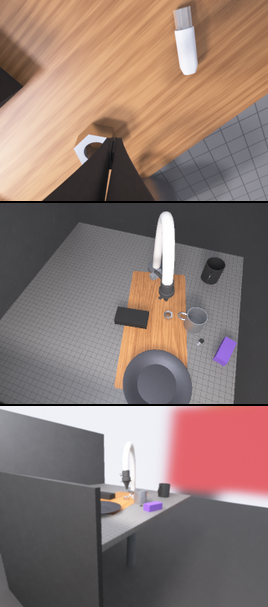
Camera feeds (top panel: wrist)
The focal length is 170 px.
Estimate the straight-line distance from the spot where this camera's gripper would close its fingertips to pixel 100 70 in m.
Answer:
0.07

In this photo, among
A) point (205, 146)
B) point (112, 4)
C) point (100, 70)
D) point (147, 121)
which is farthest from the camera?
point (205, 146)

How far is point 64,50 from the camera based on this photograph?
149 millimetres

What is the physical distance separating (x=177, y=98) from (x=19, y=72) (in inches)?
5.87

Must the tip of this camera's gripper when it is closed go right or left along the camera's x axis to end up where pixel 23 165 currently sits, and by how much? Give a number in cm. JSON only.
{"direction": "left", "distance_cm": 11.2}

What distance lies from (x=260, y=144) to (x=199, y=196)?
0.11 metres

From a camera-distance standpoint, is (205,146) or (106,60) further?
(205,146)

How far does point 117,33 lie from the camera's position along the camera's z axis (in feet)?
0.48

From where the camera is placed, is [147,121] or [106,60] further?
[147,121]

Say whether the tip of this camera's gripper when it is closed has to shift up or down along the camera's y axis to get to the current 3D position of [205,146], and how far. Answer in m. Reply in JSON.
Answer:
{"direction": "down", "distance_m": 0.026}

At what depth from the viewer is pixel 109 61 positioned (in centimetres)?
15.6

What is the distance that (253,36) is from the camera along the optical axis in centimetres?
15.6

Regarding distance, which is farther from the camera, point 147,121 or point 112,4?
point 147,121

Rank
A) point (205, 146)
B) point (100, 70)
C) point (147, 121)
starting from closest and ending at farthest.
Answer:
point (100, 70) → point (147, 121) → point (205, 146)

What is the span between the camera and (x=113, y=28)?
0.14m

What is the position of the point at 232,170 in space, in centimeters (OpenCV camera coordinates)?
(13.0, 9.3, 22.9)

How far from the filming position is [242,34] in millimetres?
155

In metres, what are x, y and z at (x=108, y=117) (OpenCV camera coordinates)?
(-0.027, 0.018, 0.180)

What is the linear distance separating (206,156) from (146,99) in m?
0.11

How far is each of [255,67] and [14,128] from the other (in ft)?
0.81

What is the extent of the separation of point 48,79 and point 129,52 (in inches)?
3.08

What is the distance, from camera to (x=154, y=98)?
17.5cm

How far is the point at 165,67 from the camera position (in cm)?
16.2

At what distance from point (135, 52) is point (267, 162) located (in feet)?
0.74

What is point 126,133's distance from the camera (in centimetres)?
19.0

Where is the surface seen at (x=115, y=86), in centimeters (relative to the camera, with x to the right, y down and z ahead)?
(-1.7, -1.4, 16.6)

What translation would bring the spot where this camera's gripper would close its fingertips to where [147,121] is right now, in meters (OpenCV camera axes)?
(0.028, -0.007, 0.072)
